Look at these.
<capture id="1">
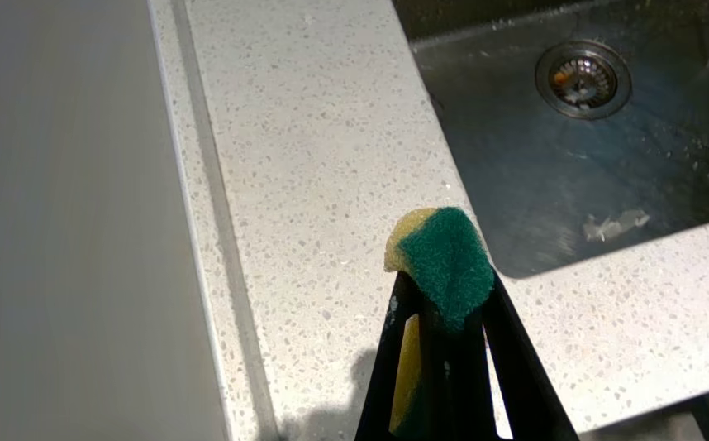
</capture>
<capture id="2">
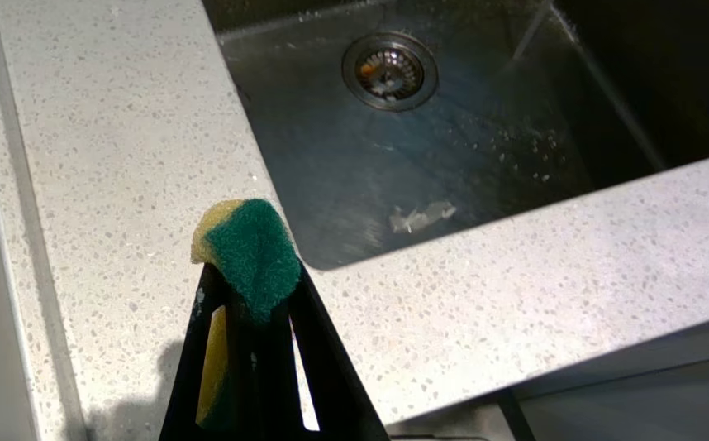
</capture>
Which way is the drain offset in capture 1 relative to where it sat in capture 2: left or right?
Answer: right
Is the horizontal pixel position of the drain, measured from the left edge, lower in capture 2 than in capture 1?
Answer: yes
